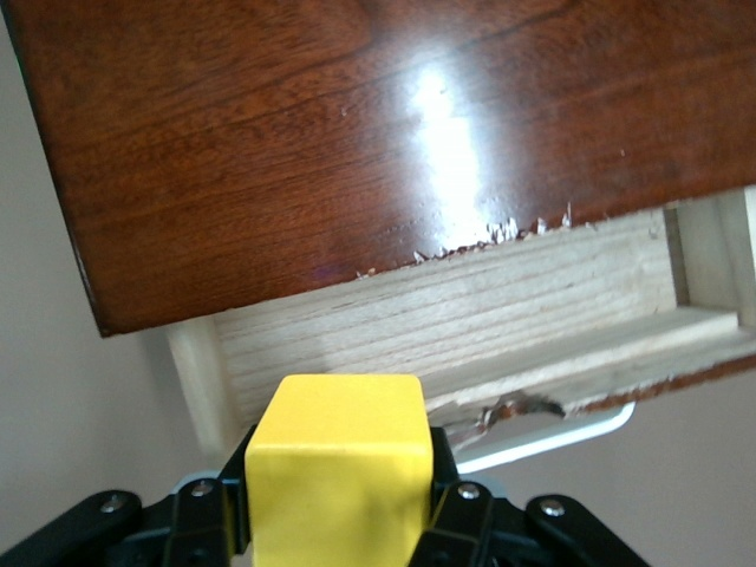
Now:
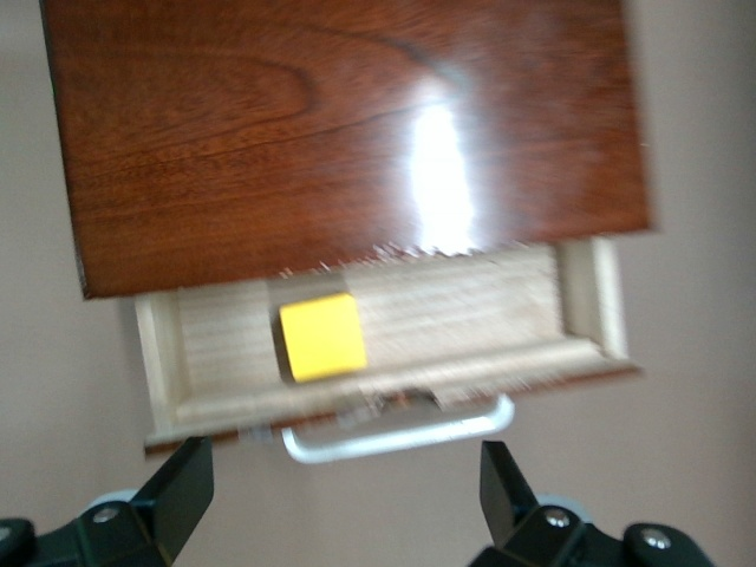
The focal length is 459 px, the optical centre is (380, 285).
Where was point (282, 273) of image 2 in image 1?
[363, 274]
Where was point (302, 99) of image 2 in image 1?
[367, 28]
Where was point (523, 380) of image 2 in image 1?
[662, 373]
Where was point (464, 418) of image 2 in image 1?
[579, 421]
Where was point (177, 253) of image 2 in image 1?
[219, 261]
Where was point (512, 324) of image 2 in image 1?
[619, 299]
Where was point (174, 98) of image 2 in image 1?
[187, 43]
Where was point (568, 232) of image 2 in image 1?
[731, 179]
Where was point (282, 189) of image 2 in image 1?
[352, 158]
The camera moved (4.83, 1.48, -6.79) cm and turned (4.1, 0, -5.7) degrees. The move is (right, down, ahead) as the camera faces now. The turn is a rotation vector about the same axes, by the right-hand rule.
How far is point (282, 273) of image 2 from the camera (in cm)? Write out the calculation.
Same point in image 1: (363, 274)
Lens distortion: small
With the camera's turn undone = (363, 274) rotated by (-4.1, 0, 5.7) degrees = (363, 305)
Shift in x = 363 - 282 = 81 px
Pixels from centre = 363 - 380 = -17 px
Depth = (focal length · move right - pixels from centre · move ahead) / shift = (459 · 4.83 - (-17) · (-6.79)) / 81 = (2216.97 - 115.43) / 81 = 2101.54 / 81 = 25.9 cm
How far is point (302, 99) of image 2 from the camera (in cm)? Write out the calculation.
Same point in image 1: (367, 28)
Lens distortion: small
With the camera's turn undone = (367, 28) rotated by (-4.1, 0, 5.7) degrees = (391, 69)
Shift in x = 391 - 302 = 89 px
Pixels from centre = 391 - 380 = 11 px
Depth = (focal length · move right - pixels from centre · move ahead) / shift = (459 · 4.83 - 11 · (-6.79)) / 89 = (2216.97 - (-74.69)) / 89 = 2291.66 / 89 = 25.7 cm
